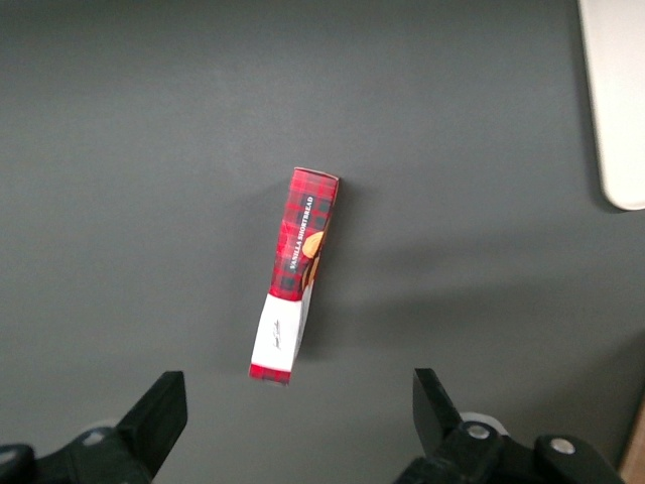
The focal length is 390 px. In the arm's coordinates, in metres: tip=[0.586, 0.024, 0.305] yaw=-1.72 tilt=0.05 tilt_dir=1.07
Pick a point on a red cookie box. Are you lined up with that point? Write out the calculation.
Red cookie box: pixel (294, 273)
Where the gripper would land: (325, 253)
Error right in the picture ≈ -0.023 m
Error up in the picture ≈ 0.001 m
Picture right, in the arm's axes = (cos(yaw), sin(yaw)) = (cos(-1.72), sin(-1.72)) = (-0.149, -0.989)
Picture up, in the arm's axes = (-sin(yaw), cos(yaw)) = (0.989, -0.149)
Move = error right · picture right + error up · picture up = -0.023 · (-0.149, -0.989) + 0.001 · (0.989, -0.149) = (0.004, 0.023) m
Target = tip + move = (0.586, 0.024) + (0.004, 0.023) = (0.590, 0.047) m
Length of the move = √(0.004² + 0.023²) = 0.023 m
Lined up (within 0.02 m)? 0.023 ≥ 0.02, so no
